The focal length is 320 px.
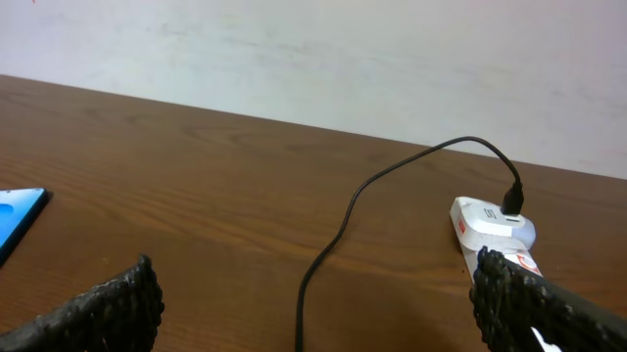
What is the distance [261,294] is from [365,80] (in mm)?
423

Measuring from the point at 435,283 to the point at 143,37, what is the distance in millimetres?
651

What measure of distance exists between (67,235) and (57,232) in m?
0.013

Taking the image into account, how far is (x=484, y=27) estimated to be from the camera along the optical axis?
1.644ft

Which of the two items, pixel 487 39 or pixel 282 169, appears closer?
pixel 282 169

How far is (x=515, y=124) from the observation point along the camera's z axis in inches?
22.15

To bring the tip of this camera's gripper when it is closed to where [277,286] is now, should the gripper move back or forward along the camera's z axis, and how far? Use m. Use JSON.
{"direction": "forward", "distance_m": 0.199}

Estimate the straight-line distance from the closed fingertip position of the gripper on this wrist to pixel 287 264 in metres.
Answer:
0.231

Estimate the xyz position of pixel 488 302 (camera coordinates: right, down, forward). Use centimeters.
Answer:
(4.7, 3.4, 8.4)

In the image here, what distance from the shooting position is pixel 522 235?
1.019 ft

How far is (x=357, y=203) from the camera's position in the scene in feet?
1.361

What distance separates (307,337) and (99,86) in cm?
69.8

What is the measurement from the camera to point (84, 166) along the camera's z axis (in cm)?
44.1

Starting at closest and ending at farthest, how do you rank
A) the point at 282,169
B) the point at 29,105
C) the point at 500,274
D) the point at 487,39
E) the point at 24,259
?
the point at 500,274 → the point at 24,259 → the point at 282,169 → the point at 487,39 → the point at 29,105

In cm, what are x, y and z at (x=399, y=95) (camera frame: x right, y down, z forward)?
(16.0, -14.3, 57.3)

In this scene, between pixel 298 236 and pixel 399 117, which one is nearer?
pixel 298 236

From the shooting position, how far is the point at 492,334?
3.25 inches

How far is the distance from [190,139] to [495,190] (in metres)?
0.486

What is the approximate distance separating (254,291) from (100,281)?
13.9 cm

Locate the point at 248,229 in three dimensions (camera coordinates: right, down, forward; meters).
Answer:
(-0.070, 0.062, 0.358)

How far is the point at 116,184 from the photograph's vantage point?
1.353 feet

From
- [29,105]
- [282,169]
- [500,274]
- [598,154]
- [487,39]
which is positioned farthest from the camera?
[29,105]

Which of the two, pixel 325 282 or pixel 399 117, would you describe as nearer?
pixel 325 282

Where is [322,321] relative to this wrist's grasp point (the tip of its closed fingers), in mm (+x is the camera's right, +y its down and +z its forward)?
(11, 90, 173)

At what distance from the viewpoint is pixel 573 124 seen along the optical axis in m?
0.546

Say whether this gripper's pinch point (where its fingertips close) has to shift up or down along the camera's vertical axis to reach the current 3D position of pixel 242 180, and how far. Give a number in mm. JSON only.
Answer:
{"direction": "up", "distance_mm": 26}

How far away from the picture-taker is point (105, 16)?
60.2cm
